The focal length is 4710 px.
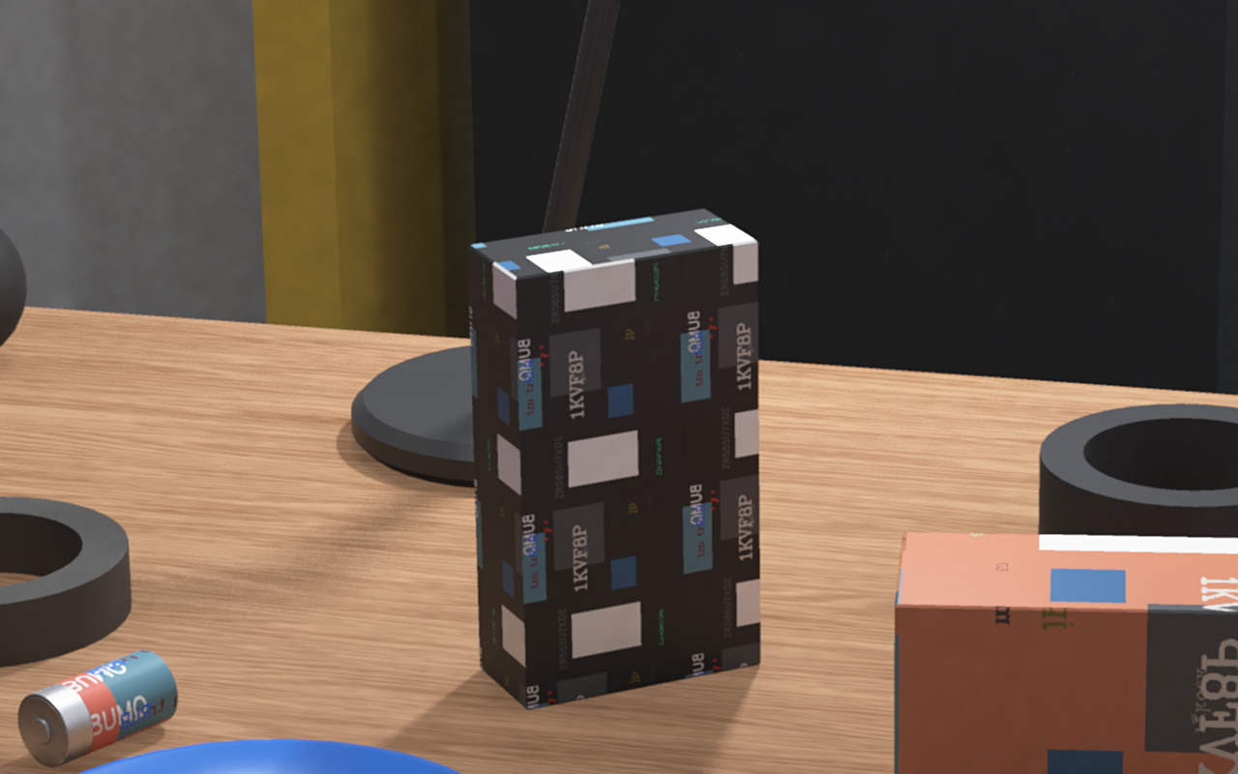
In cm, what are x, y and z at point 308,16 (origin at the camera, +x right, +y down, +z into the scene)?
(-21.7, -25.8, 329.0)

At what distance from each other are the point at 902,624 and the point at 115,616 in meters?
0.330

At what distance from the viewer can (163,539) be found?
177.9cm

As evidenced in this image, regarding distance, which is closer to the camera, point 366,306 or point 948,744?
point 948,744

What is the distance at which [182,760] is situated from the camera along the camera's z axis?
1535 mm

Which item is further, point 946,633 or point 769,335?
point 769,335

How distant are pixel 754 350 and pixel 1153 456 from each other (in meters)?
0.207

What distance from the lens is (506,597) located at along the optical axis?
162.0cm

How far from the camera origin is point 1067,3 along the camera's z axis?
3218mm

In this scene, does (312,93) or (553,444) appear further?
(312,93)

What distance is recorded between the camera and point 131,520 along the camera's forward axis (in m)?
1.798

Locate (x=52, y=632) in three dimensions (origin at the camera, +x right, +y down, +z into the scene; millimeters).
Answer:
(-200, 87, 1669)

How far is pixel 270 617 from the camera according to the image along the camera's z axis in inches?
67.07

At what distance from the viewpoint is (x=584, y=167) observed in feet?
6.034

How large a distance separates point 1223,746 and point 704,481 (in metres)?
0.215

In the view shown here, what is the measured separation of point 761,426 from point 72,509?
11.70 inches

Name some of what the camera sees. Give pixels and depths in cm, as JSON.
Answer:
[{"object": "box", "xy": [616, 456], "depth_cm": 160.4}]

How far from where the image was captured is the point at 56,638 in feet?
5.479
